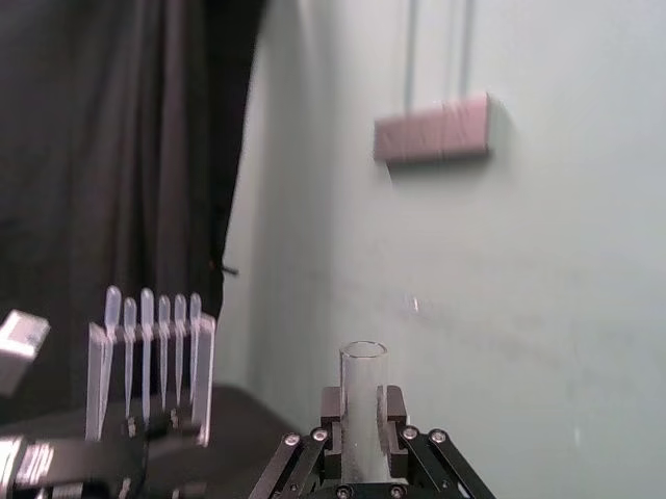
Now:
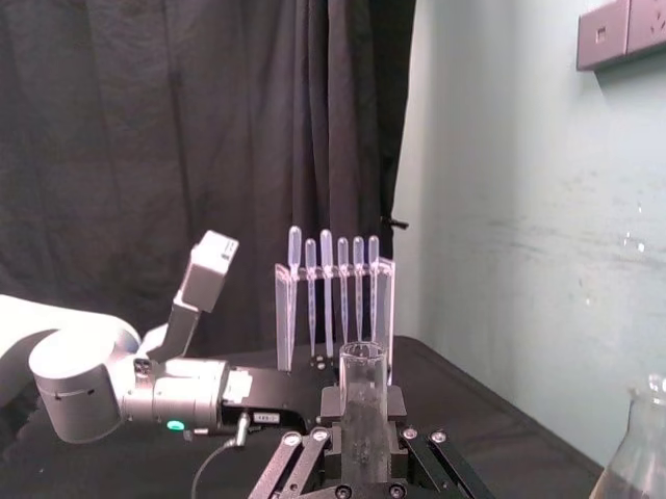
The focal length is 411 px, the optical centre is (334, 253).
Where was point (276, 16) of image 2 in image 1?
[109, 55]
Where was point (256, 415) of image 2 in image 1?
[56, 489]
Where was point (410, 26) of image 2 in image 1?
[247, 91]
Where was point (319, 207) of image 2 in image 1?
[146, 254]
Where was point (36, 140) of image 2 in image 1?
out of view
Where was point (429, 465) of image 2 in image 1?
on the gripper
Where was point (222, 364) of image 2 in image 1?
[18, 441]
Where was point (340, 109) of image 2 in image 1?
[173, 163]
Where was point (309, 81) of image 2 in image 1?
[142, 129]
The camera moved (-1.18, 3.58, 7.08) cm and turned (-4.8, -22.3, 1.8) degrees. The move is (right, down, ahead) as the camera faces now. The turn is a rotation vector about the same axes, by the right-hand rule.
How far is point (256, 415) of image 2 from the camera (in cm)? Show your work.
Match in image 1: (56, 489)
Lens distortion: small
Without the rotation = (56, 489) rotated by (4.8, 22.3, -1.8) degrees = (260, 419)
Shift in x = 260 − 256 = 4 px, too small to triangulate
Estimated depth ≈ 33.6 cm
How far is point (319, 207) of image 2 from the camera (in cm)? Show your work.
Match in image 1: (146, 254)
Lens distortion: small
Without the rotation = (146, 254) rotated by (4.8, 22.3, -1.8) degrees = (317, 224)
Shift in y = 224 − 207 = 17 px
Pixels from centre = 224 − 253 = -29 px
Depth = (focal length × move down − pixels from centre × move ahead) / shift = (411 × 3.58 − (-29) × 7.08) / 17 = (1471.38 − (-205.32)) / 17 = 1676.7 / 17 = 98.6 cm
